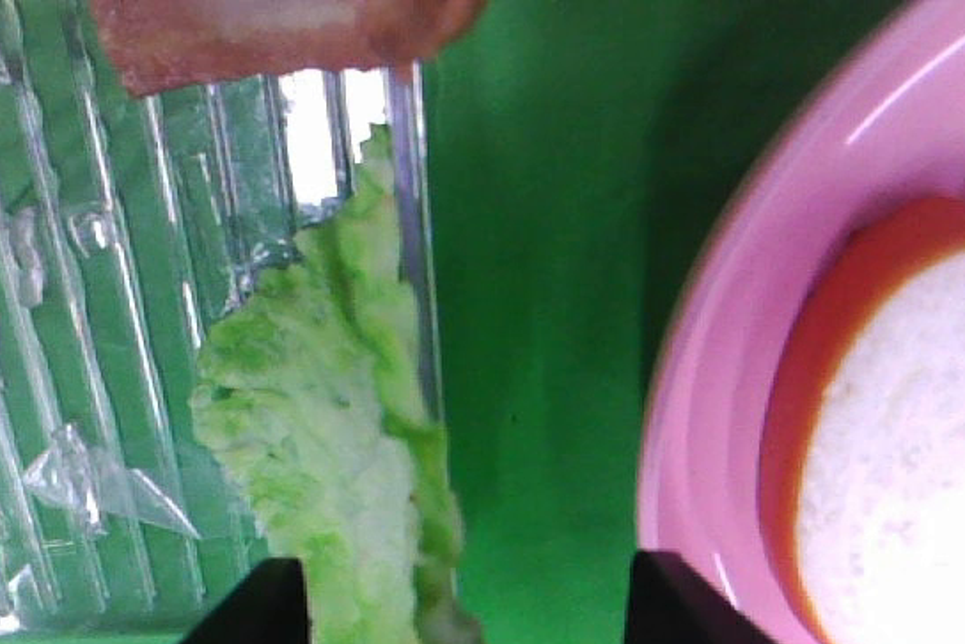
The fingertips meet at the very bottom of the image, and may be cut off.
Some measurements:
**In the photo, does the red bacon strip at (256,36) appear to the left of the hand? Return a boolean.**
true

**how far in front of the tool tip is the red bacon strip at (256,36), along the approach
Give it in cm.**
5.9

